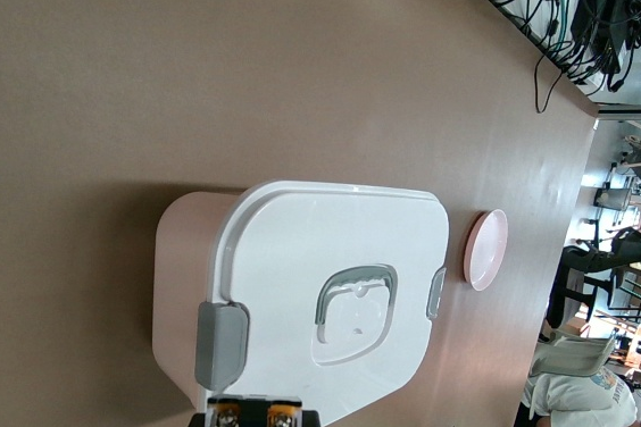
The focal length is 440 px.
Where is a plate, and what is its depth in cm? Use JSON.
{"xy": [485, 245], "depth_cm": 98.5}
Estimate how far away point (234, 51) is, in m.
0.435
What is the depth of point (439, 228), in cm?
48.9
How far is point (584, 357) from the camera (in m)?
2.247
